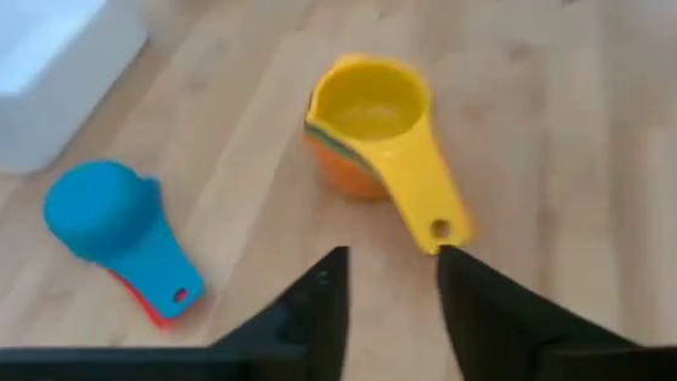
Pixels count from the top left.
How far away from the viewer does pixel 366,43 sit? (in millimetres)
370 millimetres
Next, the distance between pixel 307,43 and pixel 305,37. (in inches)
0.4 inches
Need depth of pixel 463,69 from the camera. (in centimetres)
34.3 centimetres
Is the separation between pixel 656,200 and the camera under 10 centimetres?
no
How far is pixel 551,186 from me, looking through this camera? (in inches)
10.8 inches
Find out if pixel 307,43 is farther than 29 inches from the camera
no
